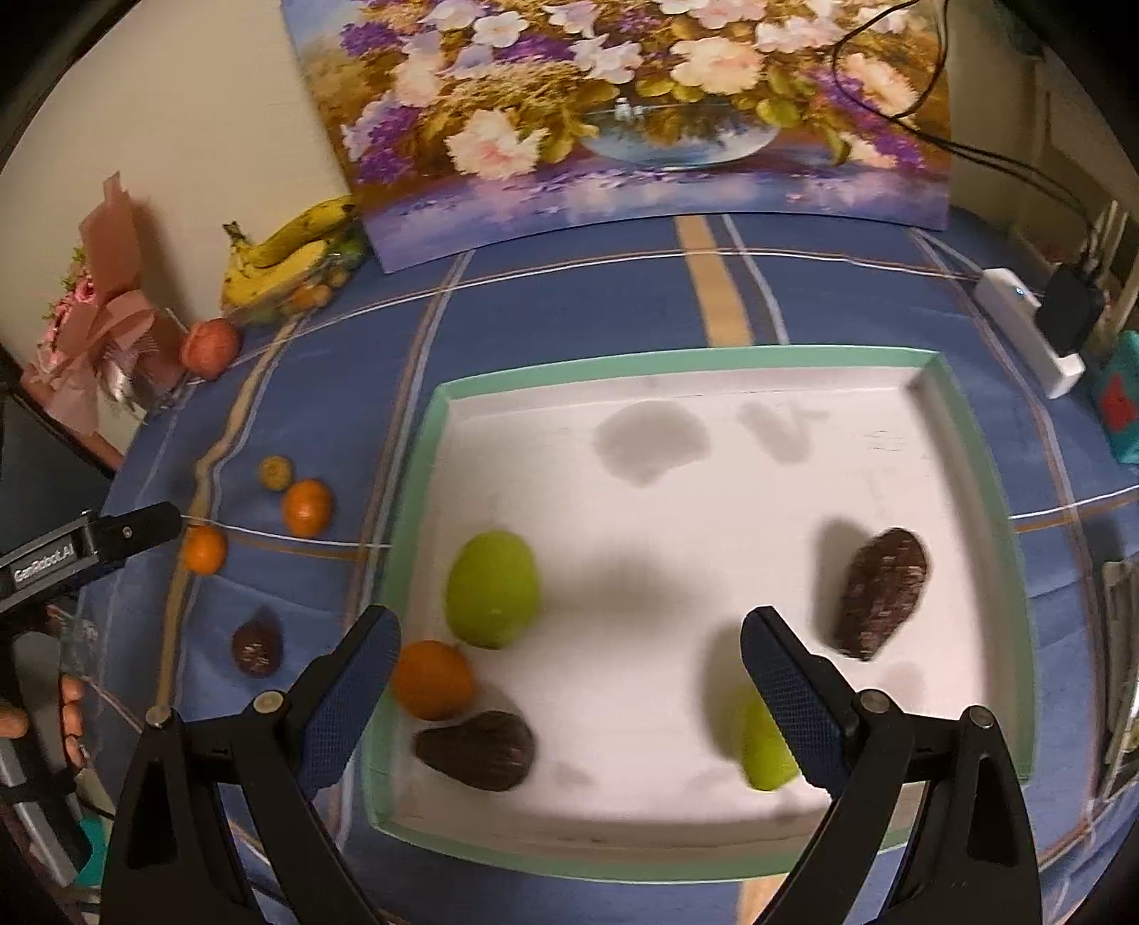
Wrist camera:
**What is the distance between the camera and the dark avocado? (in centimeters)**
Roughly 14.5 centimeters.

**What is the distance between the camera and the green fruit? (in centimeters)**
Roughly 16.5 centimeters.

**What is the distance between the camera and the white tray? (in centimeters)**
Roughly 20.1 centimeters.

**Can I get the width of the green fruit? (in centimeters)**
Roughly 3.9 centimeters.

